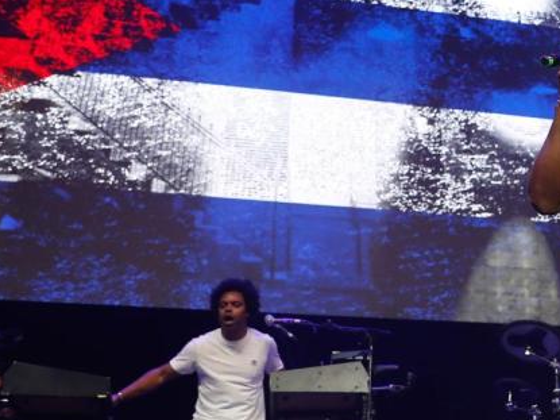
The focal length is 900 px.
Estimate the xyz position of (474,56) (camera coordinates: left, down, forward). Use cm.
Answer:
(-140, -112, 637)

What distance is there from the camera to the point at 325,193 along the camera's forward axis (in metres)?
5.96

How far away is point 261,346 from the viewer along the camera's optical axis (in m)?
5.81

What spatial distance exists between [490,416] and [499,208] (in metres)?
1.78

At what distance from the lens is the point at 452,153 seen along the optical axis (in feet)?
20.2

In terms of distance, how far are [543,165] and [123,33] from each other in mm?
4485

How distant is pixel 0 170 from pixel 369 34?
8.43 ft

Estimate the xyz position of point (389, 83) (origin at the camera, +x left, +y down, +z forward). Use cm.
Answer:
(-77, -89, 627)

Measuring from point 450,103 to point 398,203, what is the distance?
2.78 feet

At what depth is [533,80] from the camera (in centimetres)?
638

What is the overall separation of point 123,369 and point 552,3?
13.6 ft

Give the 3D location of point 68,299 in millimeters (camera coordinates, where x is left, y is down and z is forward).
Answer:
(1257, 530, 5791)

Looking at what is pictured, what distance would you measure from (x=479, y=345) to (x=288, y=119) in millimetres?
2315

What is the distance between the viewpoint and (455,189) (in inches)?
239

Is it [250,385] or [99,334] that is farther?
[99,334]

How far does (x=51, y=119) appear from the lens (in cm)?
599

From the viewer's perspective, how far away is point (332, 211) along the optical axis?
19.5ft

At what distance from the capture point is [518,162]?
619 centimetres

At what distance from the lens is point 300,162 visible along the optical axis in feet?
19.7
